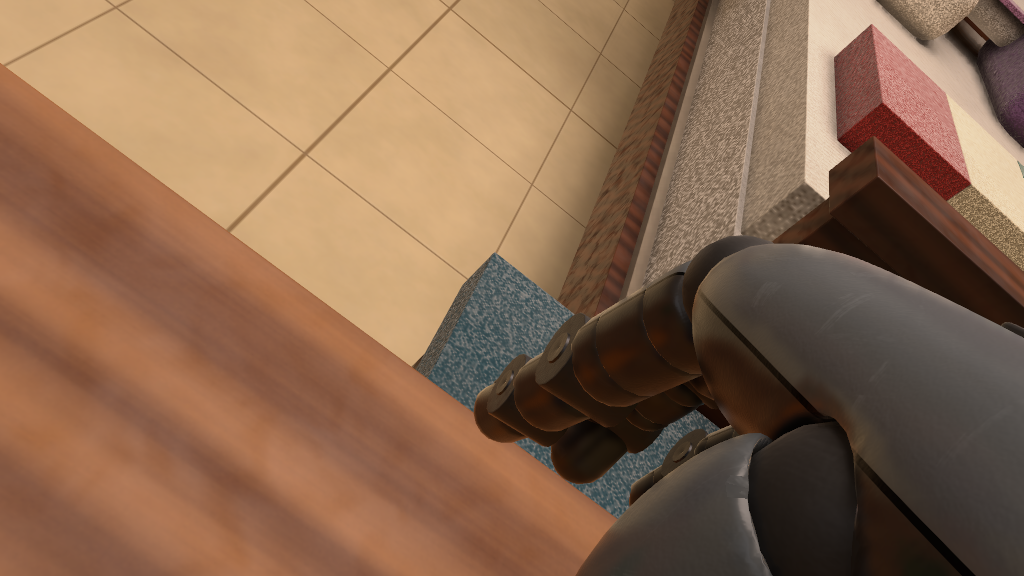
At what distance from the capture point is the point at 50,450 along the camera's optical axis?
26.3 cm

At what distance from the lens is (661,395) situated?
195 millimetres

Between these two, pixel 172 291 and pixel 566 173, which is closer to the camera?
pixel 172 291

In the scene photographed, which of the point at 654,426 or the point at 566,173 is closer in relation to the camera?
the point at 654,426

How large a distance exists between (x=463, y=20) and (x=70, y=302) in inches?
83.61

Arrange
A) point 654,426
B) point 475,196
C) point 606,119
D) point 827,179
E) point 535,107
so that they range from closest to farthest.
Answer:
point 654,426, point 827,179, point 475,196, point 535,107, point 606,119

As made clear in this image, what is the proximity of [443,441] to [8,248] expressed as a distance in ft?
0.567

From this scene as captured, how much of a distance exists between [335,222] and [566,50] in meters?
1.233

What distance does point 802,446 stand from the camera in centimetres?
8.5

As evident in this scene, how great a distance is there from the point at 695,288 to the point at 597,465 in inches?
3.43

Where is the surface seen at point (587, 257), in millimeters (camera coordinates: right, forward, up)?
(130, 1486, 52)

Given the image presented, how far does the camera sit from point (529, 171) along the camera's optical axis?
6.775ft

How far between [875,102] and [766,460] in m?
1.255

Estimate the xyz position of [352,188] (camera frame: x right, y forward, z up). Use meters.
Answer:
(-0.307, 1.663, 0.191)

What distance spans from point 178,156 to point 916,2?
63.19 inches

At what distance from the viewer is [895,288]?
0.328 ft

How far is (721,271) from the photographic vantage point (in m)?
0.125

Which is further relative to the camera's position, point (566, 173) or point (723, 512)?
point (566, 173)

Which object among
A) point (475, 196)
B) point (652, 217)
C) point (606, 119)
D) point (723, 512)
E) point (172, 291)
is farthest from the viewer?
point (606, 119)

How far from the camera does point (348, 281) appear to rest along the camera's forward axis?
152.0cm

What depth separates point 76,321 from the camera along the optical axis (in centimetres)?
29.1

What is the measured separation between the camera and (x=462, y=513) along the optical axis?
34.0cm

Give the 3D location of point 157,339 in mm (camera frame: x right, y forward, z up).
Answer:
(-125, 305, -18)
